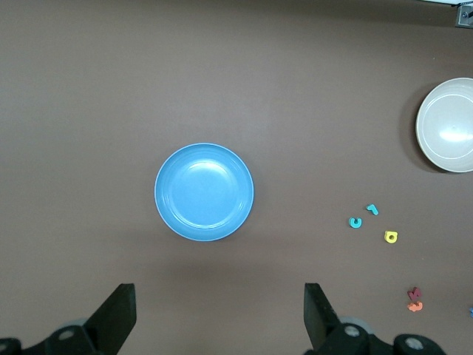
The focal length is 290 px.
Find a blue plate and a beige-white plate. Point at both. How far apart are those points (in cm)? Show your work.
Blue plate: at (203, 191), depth ≈ 59.2 cm
Beige-white plate: at (447, 125), depth ≈ 61.8 cm
Offset across the image ≈ 54.6 cm
Depth offset = 61.8 - 59.2 = 2.6 cm
Distance = sqrt(offset across the image^2 + depth offset^2) = sqrt(54.6^2 + 2.6^2) = 54.7 cm
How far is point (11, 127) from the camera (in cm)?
57.2
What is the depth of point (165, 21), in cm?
57.8
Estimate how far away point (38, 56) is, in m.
0.569
